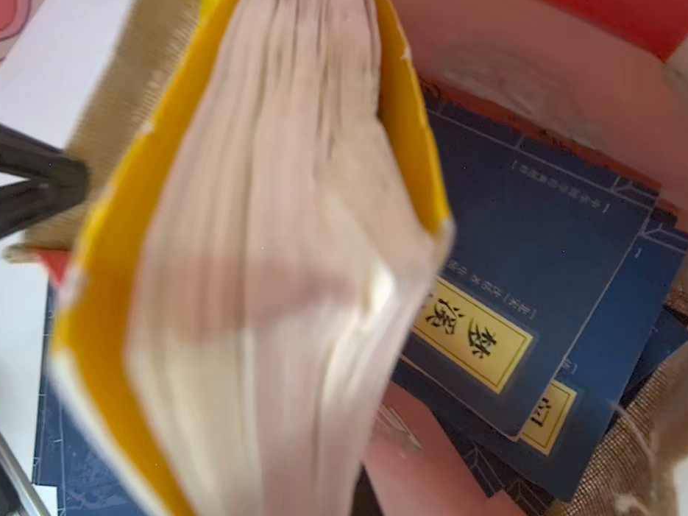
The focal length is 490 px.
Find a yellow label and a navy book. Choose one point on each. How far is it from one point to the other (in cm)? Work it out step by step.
Yellow label: at (486, 343), depth ≈ 23.1 cm
Navy book: at (549, 217), depth ≈ 23.6 cm
Difference in the image plane ≈ 6.3 cm
Depth difference = 23.6 − 23.1 = 0.5 cm
Total distance = √(difference in the image plane² + depth difference²) = √(6.3² + 0.5²) = 6.3 cm
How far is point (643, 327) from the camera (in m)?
0.212
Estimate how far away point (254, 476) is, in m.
0.068
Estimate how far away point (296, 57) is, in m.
0.097
